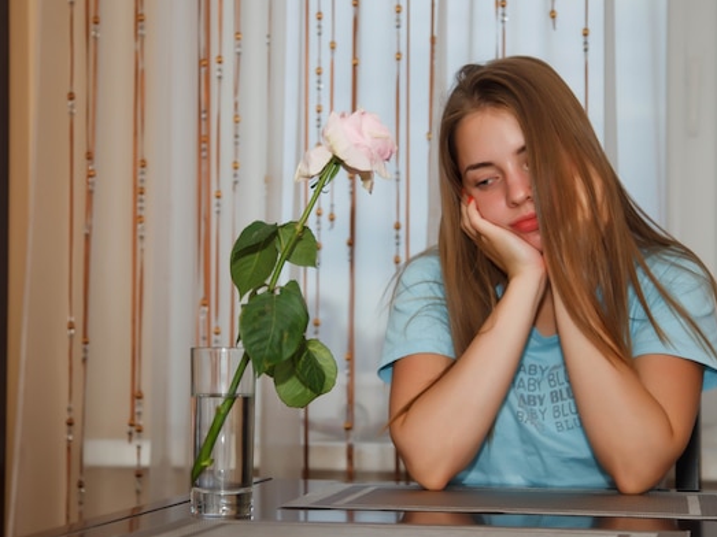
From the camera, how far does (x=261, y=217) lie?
2.50 metres

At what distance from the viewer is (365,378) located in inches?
96.2

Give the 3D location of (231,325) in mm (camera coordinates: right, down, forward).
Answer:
(-278, 124, 2499)

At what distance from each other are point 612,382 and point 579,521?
0.45 metres

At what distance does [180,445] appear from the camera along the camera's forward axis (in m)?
2.50

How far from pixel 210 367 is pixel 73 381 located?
1.67 m

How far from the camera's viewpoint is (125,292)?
258cm

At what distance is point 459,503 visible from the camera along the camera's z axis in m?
1.17

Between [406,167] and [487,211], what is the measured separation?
82 cm

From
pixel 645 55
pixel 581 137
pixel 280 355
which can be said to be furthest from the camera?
pixel 645 55

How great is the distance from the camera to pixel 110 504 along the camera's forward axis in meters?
2.58

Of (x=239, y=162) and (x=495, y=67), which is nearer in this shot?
(x=495, y=67)

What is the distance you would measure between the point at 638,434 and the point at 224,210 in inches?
51.8

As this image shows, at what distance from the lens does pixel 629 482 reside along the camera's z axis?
1.38m

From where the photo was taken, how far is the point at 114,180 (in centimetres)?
259

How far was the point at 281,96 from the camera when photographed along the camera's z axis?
2.48 meters

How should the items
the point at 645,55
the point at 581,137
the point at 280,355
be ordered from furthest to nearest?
the point at 645,55, the point at 581,137, the point at 280,355

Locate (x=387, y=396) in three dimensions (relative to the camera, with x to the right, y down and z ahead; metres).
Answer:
(0.06, 0.27, 2.43)

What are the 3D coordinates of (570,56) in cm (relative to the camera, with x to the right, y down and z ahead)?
(45, -45, 244)

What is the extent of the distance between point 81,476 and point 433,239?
0.96 m

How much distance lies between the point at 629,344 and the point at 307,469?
1068 mm

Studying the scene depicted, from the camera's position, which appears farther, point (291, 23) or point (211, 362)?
point (291, 23)

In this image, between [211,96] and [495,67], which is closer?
[495,67]
